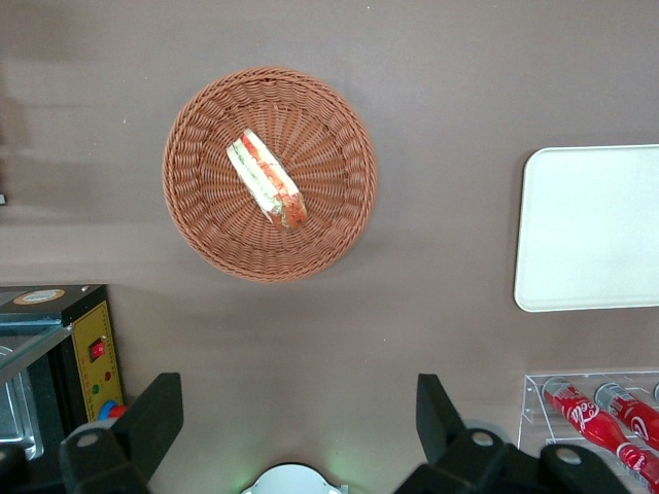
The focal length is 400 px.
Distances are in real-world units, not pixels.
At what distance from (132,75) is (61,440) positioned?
1.703 feet

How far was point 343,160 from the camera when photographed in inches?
23.03

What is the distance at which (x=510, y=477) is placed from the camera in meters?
0.098

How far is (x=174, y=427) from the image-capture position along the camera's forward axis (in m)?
0.140

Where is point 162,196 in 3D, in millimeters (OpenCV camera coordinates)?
(-259, -86, 605)

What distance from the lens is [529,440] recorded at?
73.3 centimetres

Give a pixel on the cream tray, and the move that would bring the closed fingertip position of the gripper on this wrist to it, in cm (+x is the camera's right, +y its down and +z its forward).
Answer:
(593, 225), offset (43.1, -9.5, 47.3)

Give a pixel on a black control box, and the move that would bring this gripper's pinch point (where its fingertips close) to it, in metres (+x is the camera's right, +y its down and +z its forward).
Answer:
[62,349], offset (-0.345, 0.076, 0.360)

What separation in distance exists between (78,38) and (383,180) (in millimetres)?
473

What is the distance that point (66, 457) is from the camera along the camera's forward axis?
9.8 centimetres

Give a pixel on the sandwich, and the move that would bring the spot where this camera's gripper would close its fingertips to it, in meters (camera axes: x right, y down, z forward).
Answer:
[268, 177], offset (-0.068, -0.146, 0.338)

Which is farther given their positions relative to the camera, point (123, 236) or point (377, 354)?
point (377, 354)

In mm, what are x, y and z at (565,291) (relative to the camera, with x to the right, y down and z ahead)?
(389, 66, 661)

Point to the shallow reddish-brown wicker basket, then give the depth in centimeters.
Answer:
[201,221], 58.5 centimeters

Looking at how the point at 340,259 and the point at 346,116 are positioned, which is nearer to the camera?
the point at 346,116

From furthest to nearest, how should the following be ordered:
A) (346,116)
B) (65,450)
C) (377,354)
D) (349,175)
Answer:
(377,354)
(349,175)
(346,116)
(65,450)

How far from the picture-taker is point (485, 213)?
2.067ft

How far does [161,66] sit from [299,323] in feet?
1.433

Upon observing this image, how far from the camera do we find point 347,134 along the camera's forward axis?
557 millimetres

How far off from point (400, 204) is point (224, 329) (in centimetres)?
35.0

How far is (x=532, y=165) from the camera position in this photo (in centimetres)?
61.0
